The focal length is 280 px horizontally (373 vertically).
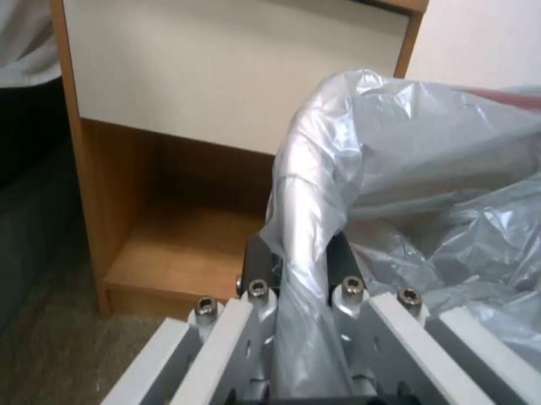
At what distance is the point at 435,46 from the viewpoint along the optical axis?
0.64m

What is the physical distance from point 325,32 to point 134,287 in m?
0.41

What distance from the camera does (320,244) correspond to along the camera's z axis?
0.357ft

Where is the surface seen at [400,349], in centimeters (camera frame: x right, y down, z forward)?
(3.6, 3.0, 7.5)

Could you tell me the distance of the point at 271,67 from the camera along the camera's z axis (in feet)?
1.05

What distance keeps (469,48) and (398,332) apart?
778 mm

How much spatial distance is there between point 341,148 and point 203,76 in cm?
24.6

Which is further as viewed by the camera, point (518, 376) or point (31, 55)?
point (31, 55)

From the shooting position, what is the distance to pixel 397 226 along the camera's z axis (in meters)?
0.18

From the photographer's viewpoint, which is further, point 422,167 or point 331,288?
point 422,167

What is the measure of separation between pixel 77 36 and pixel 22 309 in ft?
1.19

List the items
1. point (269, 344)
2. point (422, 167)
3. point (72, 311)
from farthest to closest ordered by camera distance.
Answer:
point (72, 311), point (422, 167), point (269, 344)

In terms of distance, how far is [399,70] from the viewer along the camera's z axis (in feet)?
1.06

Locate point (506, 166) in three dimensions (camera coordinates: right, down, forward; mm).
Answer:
(135, -16, 156)

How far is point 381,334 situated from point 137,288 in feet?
1.51

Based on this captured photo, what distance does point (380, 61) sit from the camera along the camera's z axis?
319 millimetres

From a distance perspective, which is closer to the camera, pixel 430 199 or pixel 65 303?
pixel 430 199

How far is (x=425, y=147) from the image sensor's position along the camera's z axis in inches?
5.60

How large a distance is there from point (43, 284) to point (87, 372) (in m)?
0.17

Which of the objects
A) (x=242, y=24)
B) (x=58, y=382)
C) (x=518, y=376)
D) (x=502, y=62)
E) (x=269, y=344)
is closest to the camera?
(x=518, y=376)

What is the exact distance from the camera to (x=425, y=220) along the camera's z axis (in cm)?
17.6

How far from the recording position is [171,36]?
307 millimetres

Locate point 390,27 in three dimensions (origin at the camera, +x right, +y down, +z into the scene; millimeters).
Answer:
(135, -149, 306)
